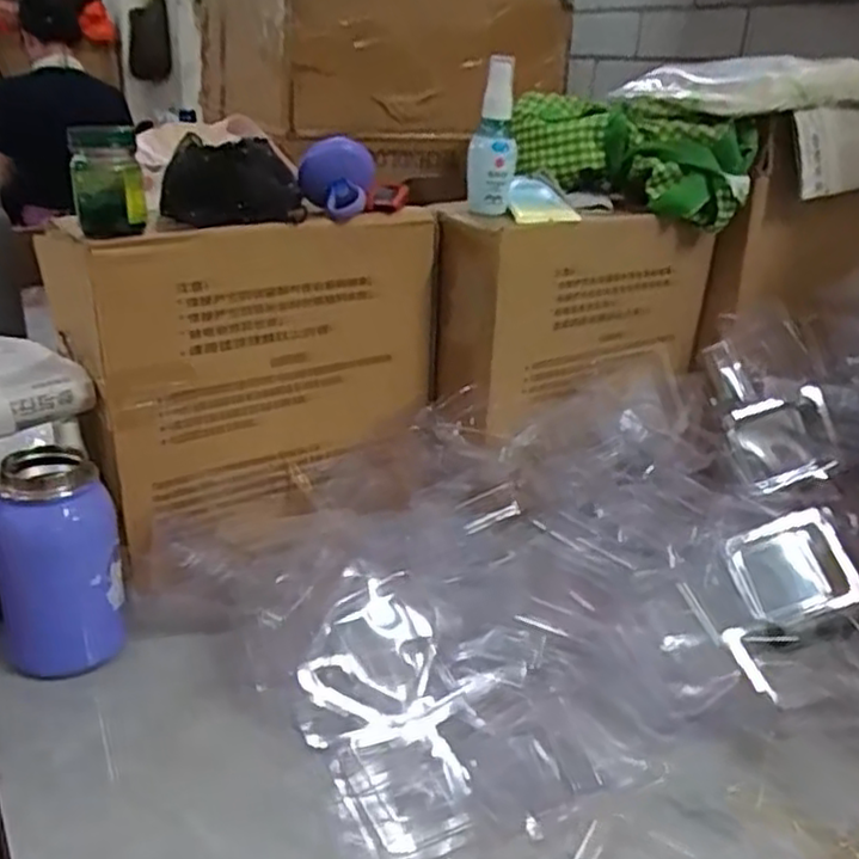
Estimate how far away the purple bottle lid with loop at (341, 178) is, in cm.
62.5
